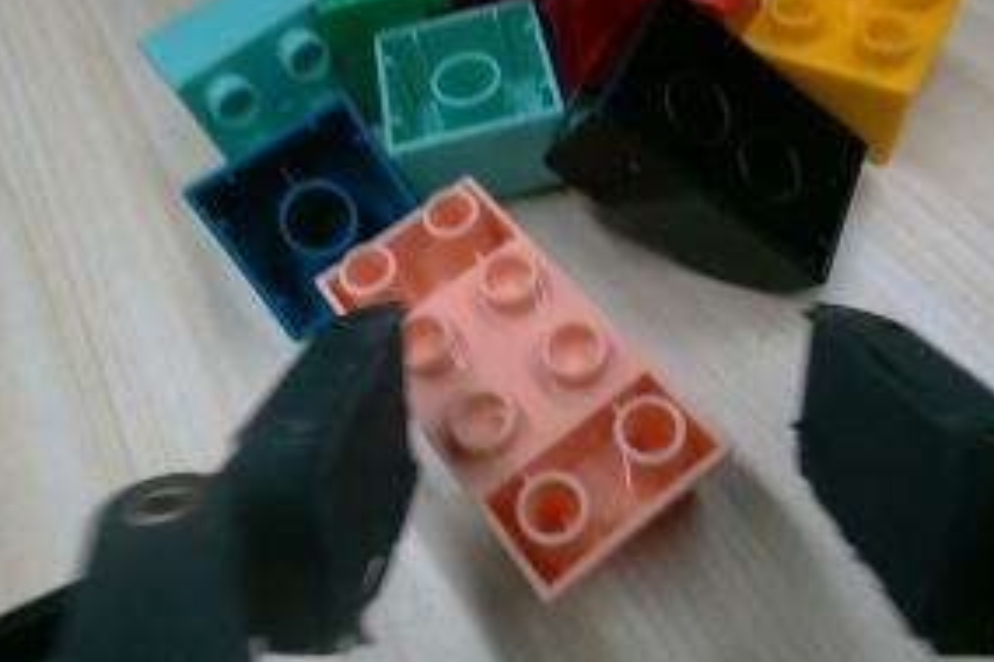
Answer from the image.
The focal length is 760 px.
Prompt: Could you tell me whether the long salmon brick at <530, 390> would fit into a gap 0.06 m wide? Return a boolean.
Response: true

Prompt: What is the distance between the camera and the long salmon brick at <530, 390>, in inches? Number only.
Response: 4.3

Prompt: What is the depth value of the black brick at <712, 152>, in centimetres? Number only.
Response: 12.4

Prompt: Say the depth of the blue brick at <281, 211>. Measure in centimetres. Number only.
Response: 13.2

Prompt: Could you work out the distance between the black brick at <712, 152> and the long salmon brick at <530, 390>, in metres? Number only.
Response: 0.049

